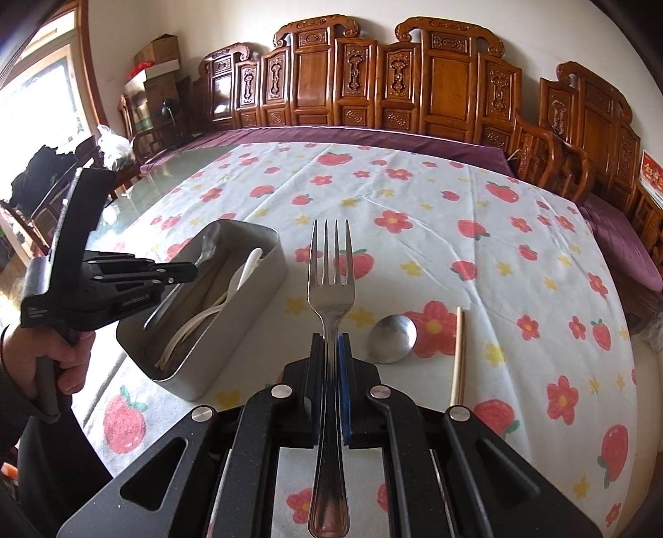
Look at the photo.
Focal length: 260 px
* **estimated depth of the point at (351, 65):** 94.0cm.
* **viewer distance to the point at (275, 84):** 114.1cm.
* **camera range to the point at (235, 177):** 53.6cm.
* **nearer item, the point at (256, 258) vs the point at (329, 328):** The point at (329, 328).
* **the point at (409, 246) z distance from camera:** 32.7cm.
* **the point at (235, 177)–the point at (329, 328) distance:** 53.0cm.
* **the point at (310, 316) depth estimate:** 26.8cm.
